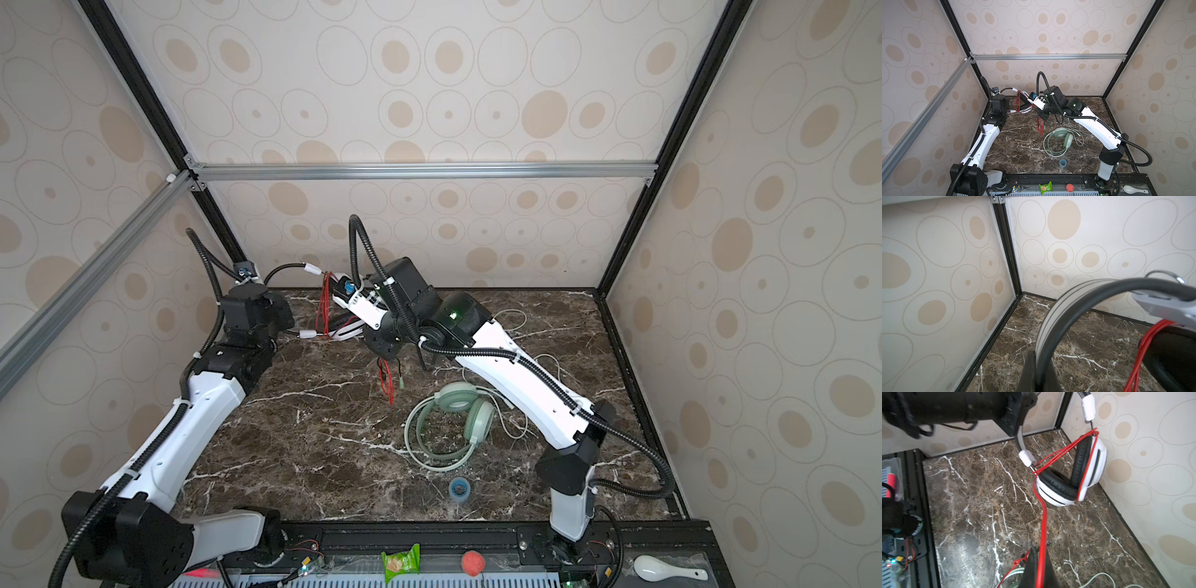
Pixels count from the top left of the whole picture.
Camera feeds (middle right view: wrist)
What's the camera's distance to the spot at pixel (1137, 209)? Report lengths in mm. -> 280 mm
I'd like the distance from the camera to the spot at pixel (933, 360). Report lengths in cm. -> 29.1 cm
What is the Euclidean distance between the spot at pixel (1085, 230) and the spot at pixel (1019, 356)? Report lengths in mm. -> 451 mm
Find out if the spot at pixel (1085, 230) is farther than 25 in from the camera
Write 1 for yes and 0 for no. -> 0
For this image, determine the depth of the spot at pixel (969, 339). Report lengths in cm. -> 39.2 cm
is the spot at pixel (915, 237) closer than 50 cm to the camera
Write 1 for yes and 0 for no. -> 1
